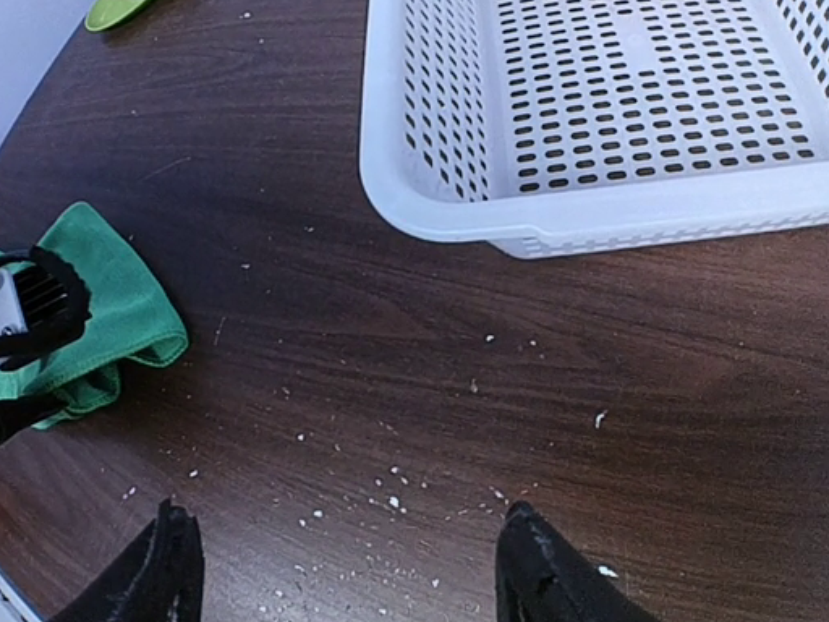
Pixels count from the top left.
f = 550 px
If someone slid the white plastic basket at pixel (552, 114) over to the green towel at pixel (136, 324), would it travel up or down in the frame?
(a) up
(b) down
b

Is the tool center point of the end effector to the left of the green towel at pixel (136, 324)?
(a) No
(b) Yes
a

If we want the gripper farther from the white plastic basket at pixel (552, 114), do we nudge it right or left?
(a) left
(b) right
a

